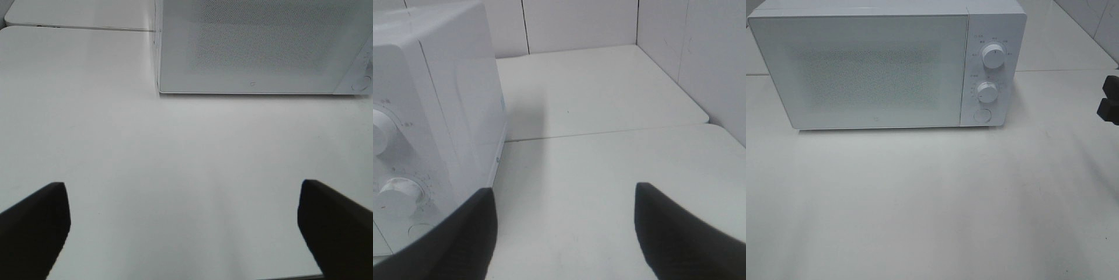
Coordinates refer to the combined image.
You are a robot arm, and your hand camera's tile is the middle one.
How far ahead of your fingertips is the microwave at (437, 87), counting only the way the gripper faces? 6.7 inches.
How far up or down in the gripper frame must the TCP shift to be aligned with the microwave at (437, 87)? Up: 0.4 inches.
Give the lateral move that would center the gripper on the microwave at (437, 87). Left: 4.3 inches.
